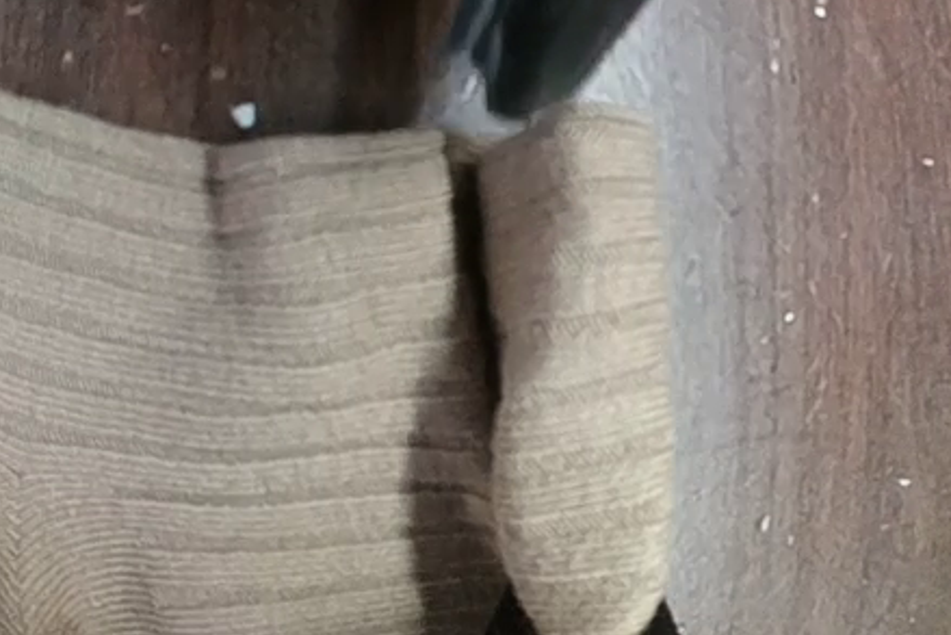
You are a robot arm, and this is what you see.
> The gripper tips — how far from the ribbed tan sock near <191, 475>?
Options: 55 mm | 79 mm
55 mm
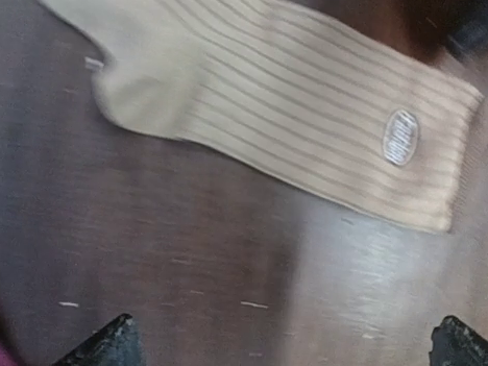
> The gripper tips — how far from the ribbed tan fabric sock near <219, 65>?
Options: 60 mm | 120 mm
120 mm
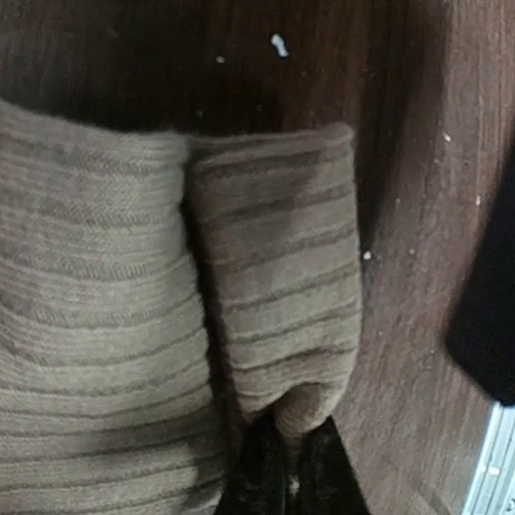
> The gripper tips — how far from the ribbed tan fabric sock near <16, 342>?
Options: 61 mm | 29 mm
61 mm
